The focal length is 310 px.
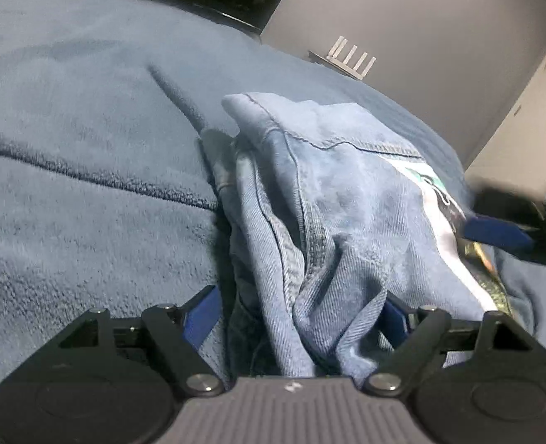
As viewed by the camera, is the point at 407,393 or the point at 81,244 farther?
the point at 81,244

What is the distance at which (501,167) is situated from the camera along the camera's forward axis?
80.98 inches

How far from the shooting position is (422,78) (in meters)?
1.83

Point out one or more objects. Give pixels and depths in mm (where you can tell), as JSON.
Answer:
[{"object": "white router", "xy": [347, 67], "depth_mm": 1729}, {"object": "blue fleece blanket", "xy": [69, 115]}, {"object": "light blue denim garment", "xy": [327, 198]}, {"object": "white door", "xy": [542, 123], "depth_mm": 1694}]

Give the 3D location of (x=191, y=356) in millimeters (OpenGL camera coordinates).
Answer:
(-22, -36, -77)

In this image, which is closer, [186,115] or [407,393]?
[407,393]

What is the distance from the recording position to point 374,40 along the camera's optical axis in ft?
5.35

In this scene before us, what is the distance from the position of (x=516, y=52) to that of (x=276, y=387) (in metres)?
2.93

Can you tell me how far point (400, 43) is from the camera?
5.438 ft

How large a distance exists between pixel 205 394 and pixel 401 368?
1.89 inches

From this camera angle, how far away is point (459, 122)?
2091 mm

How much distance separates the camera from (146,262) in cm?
14.4

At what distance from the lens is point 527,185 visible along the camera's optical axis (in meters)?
1.77

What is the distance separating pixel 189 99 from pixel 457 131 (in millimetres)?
2501

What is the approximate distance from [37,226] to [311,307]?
0.13m

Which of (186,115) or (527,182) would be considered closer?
(186,115)

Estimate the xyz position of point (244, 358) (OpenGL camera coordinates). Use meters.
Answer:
(-0.014, -0.064, -0.136)

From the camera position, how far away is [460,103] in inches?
77.85
